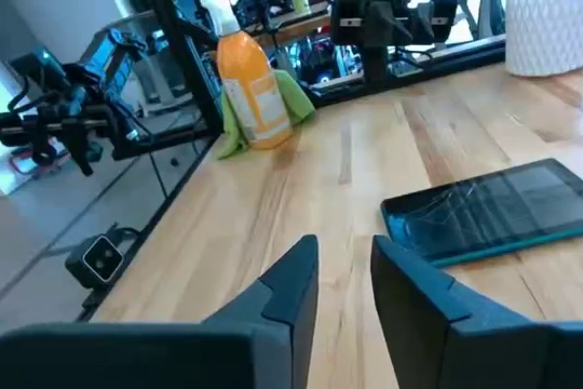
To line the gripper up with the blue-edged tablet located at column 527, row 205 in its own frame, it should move 183 millimetres to the right and 70 millimetres down.
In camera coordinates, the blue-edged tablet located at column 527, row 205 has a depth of 329 millimetres.
